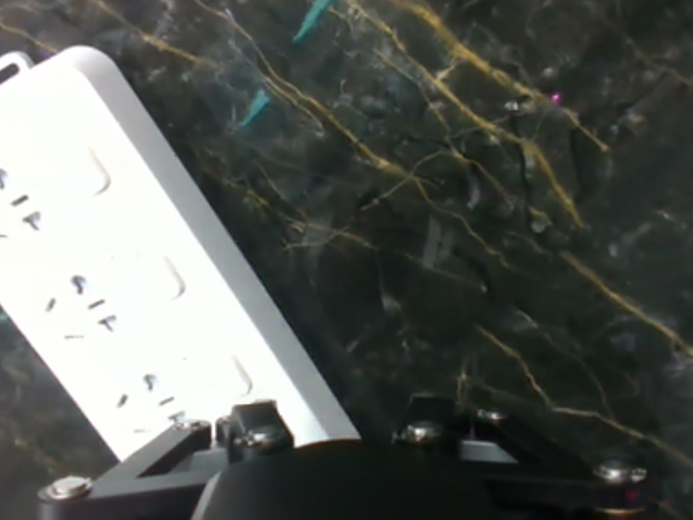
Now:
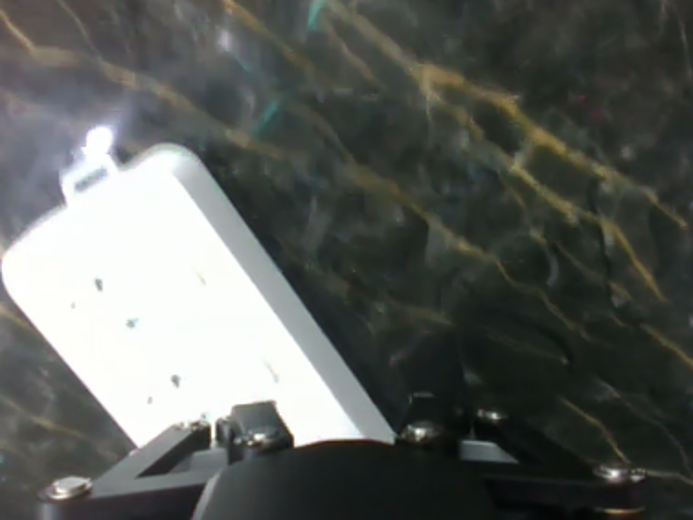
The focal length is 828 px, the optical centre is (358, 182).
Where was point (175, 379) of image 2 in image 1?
[82, 288]
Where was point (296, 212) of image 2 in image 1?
[214, 121]
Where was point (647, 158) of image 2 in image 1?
[570, 78]
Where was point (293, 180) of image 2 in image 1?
[211, 89]
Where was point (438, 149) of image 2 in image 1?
[359, 61]
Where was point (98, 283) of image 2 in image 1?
[3, 183]
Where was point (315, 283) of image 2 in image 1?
[234, 201]
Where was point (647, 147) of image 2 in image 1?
[570, 67]
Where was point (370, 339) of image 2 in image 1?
[287, 258]
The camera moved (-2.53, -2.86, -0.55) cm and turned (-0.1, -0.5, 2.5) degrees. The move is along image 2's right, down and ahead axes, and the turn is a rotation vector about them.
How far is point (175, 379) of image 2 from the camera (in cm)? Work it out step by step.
Same point in image 1: (82, 288)
Lens distortion: small
With the camera's turn undone = (82, 288) rotated by (0.1, 0.5, -2.5) degrees = (95, 298)
Disparity in y = 298 - 379 = -81 px
Pixels from centre = 298 - 182 = 116 px
Depth = (focal length * move down - pixels from centre * move ahead) / disparity = (828 * (-2.86) - 116 * (-0.55)) / (-81) = (-2368.08 - (-63.8)) / (-81) = -2304.28 / (-81) = 28.4 cm
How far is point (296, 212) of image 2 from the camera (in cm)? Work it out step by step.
Same point in image 1: (214, 121)
Lens distortion: small
With the camera's turn undone = (214, 121) rotated by (0.1, 0.5, -2.5) degrees = (219, 126)
Disparity in y = 126 - 212 = -86 px
Pixels from centre = 126 - 182 = -56 px
Depth = (focal length * move down - pixels from centre * move ahead) / disparity = (828 * (-2.86) - (-56) * (-0.55)) / (-86) = (-2368.08 - 30.8) / (-86) = -2398.88 / (-86) = 27.9 cm
